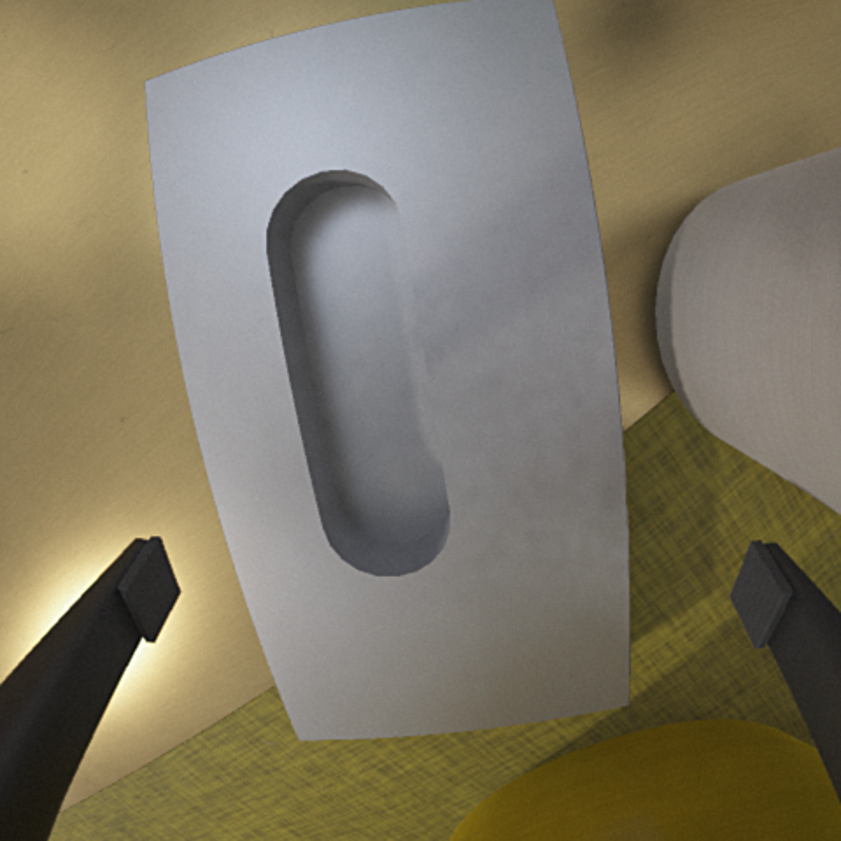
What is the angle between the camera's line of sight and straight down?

14 deg

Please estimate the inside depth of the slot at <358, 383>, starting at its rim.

0.018 metres

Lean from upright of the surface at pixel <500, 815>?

21 deg

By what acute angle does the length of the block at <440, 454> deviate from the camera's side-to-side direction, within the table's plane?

80 deg

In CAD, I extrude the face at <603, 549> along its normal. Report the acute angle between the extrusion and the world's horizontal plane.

90 deg

